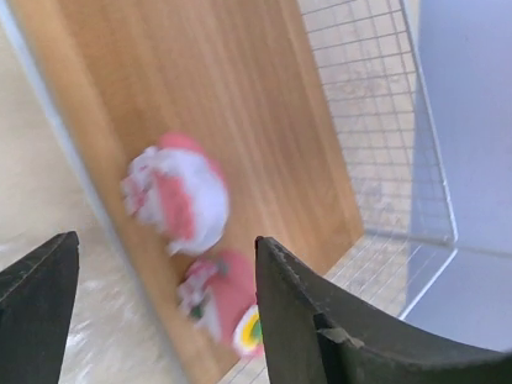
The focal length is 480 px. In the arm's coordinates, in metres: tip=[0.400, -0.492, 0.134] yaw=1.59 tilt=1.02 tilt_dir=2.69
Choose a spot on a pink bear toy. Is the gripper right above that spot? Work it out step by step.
Pink bear toy: at (174, 190)
Where the gripper would land: (34, 222)
Gap right in the picture: about 0.040 m
Gap up in the picture: about 0.017 m
Picture right, in the arm's axes = (cos(yaw), sin(yaw)) = (cos(1.59), sin(1.59)) = (-0.019, 1.000)
Picture up, in the arm's axes = (-sin(yaw), cos(yaw)) = (-1.000, -0.019)
Move = gap right * picture right + gap up * picture up = 0.040 * (-0.019, 1.000) + 0.017 * (-1.000, -0.019) = (-0.018, 0.040) m
Goal = tip + move = (0.400, -0.492) + (-0.018, 0.040) = (0.382, -0.452) m
Distance to move = sqrt((-0.018)^2 + 0.040^2) = 0.044 m
Lined up (within 0.02 m)? 0.044 >= 0.02, so no
